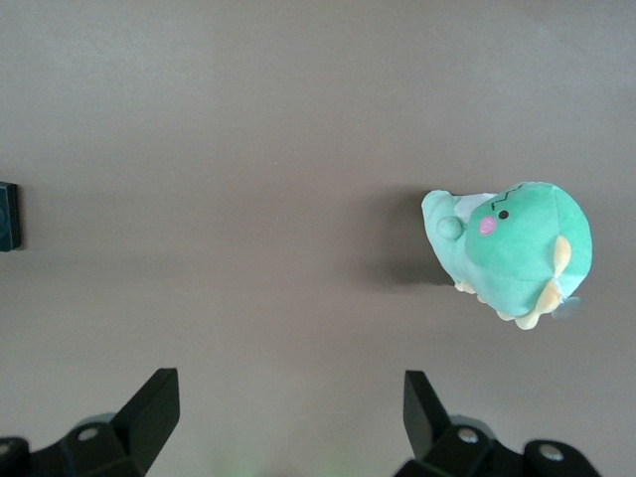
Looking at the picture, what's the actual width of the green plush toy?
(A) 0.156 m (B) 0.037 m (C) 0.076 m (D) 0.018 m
(A)
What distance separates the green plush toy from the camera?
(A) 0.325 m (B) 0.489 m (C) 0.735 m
(A)
